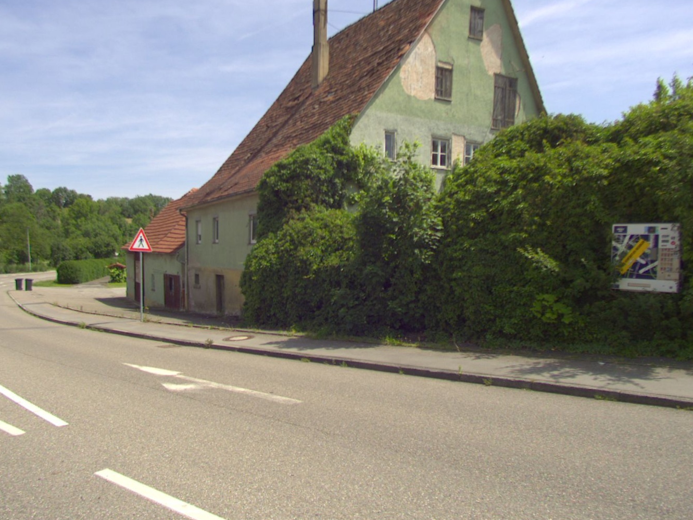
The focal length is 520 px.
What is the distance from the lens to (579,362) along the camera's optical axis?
8.20m

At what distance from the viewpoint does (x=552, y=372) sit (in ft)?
25.0

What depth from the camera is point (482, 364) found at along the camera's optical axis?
8.27 meters

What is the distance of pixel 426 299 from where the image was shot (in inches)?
424

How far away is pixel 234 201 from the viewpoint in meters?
19.9

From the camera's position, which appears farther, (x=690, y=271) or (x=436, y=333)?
(x=436, y=333)

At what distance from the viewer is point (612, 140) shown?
10.4 meters

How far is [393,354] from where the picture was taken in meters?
9.52

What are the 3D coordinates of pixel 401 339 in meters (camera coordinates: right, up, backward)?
(1.11, -1.60, -10.94)

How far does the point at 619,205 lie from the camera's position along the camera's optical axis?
9.15 meters

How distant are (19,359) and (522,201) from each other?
10.2 meters

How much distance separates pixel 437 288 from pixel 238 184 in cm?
1190

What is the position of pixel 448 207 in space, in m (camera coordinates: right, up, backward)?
(2.01, 1.03, -10.89)

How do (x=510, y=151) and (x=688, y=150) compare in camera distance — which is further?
(x=510, y=151)

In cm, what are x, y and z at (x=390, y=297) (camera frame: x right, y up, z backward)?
(87, -75, -1089)

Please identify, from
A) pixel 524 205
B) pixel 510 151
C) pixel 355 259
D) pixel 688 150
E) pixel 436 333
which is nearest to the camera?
pixel 688 150

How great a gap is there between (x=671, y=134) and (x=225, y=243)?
51.4 ft

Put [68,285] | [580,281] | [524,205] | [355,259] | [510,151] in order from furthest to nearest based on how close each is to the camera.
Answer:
1. [68,285]
2. [355,259]
3. [510,151]
4. [524,205]
5. [580,281]

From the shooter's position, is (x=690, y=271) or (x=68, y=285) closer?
(x=690, y=271)

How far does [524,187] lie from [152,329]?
10791 millimetres

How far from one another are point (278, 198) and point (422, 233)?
6.04 meters

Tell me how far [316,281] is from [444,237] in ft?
11.0

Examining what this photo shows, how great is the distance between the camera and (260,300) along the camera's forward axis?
45.8 ft
